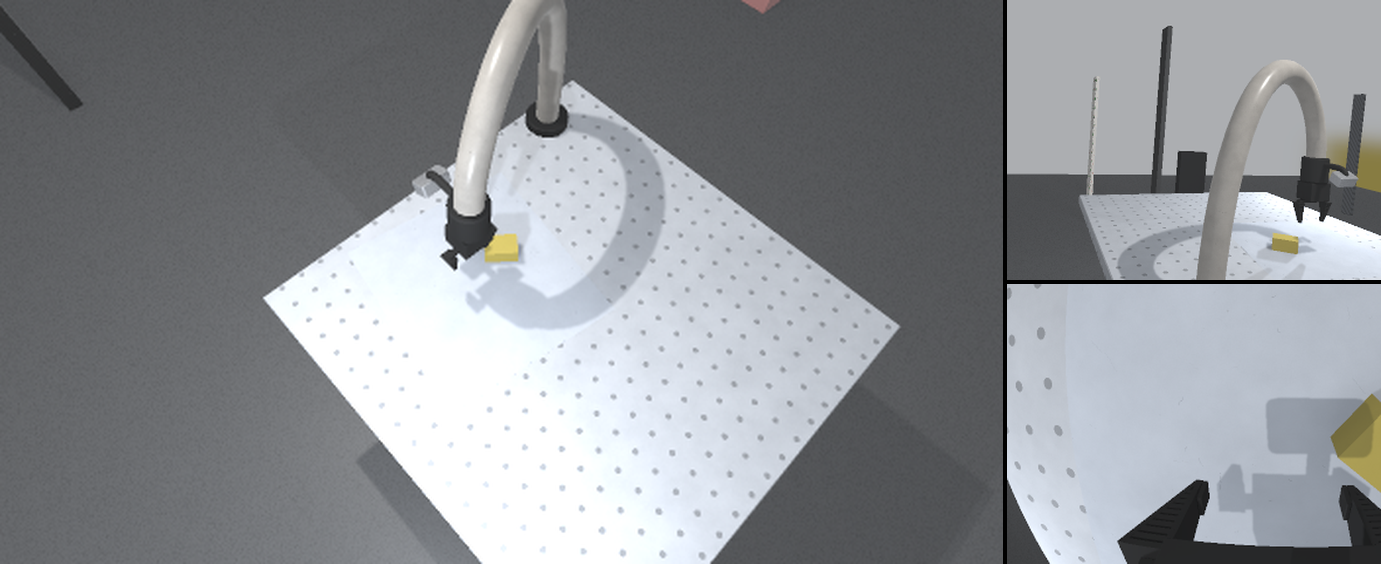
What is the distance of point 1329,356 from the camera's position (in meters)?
0.156

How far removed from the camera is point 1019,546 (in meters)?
1.646

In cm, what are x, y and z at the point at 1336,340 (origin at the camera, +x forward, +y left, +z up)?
(15.1, -8.2, 5.1)

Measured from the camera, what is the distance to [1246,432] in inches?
7.46

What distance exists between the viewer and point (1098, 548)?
287mm

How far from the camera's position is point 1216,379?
0.596 feet

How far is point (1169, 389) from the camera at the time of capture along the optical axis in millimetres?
193

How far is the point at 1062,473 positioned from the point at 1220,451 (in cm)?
15.8

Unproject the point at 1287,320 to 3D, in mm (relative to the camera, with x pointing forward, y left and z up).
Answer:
(156, -52, 61)

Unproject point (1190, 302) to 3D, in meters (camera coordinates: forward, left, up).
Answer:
(0.168, 0.005, 0.074)

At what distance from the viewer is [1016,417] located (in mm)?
250

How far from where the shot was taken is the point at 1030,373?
0.739 feet

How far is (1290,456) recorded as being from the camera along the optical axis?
187 mm
